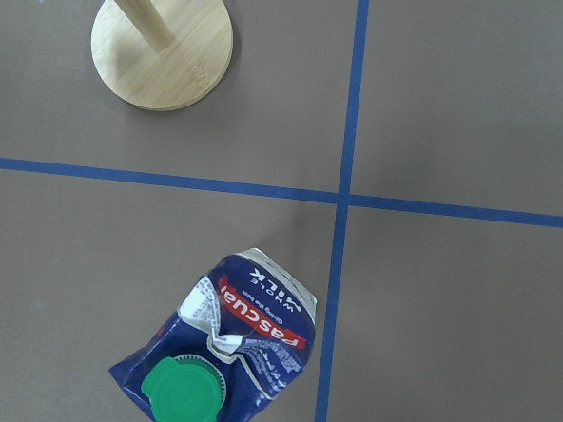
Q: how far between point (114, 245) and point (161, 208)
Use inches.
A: roughly 2.1 in
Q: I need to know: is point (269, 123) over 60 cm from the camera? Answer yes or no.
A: no
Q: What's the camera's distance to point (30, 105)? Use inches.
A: roughly 16.0 in
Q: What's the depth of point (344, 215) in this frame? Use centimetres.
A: roughly 38.6 cm
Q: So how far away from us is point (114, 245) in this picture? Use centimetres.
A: roughly 39.5 cm
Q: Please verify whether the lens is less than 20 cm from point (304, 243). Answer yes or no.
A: no
